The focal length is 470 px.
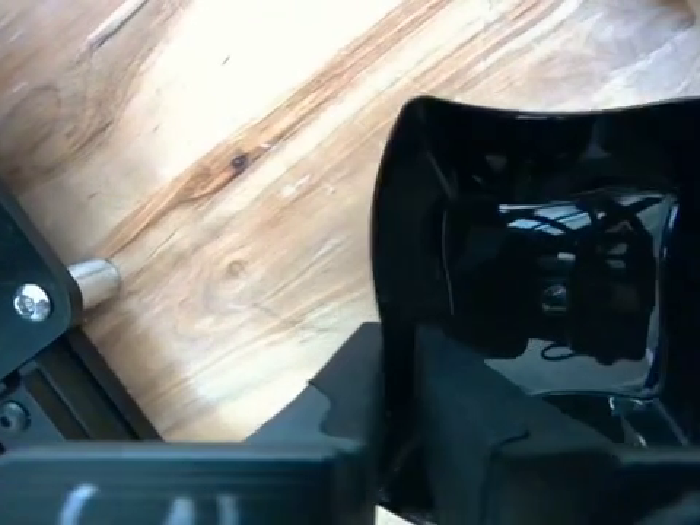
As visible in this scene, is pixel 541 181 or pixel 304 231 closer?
pixel 541 181

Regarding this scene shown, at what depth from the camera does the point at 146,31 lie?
12.5 centimetres

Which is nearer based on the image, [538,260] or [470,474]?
[470,474]

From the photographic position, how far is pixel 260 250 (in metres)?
0.13

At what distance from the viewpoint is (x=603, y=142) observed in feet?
0.34

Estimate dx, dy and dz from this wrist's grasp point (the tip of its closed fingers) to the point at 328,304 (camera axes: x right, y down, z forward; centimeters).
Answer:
(-1.8, -0.8, 2.5)

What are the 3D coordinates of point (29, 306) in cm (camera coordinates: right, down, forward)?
(-8.3, 1.2, 12.2)

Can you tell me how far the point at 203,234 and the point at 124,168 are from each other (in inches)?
1.13

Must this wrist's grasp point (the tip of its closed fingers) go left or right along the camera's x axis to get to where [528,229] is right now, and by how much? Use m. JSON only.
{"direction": "right", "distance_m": 0.030}

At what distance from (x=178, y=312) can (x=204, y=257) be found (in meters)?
0.02

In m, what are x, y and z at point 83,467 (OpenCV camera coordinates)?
(-0.020, 0.015, 0.035)

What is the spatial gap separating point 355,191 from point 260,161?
27 millimetres

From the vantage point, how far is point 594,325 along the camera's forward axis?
0.11 m

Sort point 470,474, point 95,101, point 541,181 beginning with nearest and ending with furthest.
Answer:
point 470,474, point 541,181, point 95,101

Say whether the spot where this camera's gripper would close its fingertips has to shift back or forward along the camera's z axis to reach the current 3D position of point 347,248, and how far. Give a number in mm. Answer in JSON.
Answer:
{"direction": "forward", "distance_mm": 21}

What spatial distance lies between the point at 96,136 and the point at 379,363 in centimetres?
10.5

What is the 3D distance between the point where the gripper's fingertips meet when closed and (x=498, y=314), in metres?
0.03

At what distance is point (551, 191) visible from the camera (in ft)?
0.36

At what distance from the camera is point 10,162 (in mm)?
138

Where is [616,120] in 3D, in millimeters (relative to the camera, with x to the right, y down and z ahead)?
(60, -32, 104)

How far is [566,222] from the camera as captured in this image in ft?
0.36

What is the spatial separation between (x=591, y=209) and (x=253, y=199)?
8.6 cm

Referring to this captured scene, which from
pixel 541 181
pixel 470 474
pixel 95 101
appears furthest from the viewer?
pixel 95 101

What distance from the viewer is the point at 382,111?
0.12 metres

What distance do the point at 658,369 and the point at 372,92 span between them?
9.7cm

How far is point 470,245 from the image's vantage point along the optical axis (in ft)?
0.38
